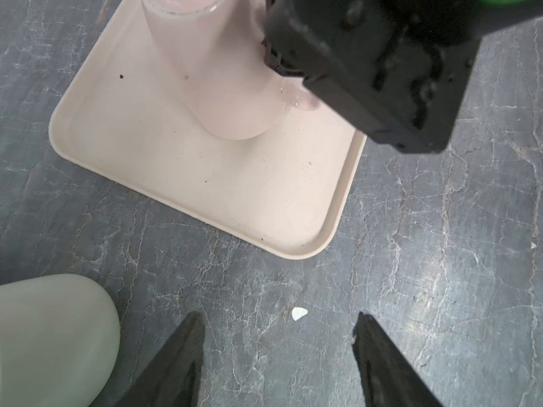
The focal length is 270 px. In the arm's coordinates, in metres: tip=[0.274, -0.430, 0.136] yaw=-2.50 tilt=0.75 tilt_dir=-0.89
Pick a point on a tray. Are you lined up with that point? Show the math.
Tray: pixel (180, 183)
Where the gripper would land, going straight down: (286, 287)
Error right in the picture ≈ -0.092 m
Error up in the picture ≈ 0.080 m
Picture right, in the arm's axes = (cos(yaw), sin(yaw)) = (cos(-2.50), sin(-2.50)) = (-0.801, -0.598)
Picture up, in the arm's axes = (-sin(yaw), cos(yaw)) = (0.598, -0.801)
Move = error right × picture right + error up × picture up = -0.092 × (-0.801, -0.598) + 0.080 × (0.598, -0.801) = (0.122, -0.009) m
New position = tip + move = (0.274, -0.430) + (0.122, -0.009) = (0.396, -0.439) m
Length of the move = √(0.122² + (-0.009)²) = 0.122 m
Lined up (within 0.02 m)? 0.122 ≥ 0.02, so no
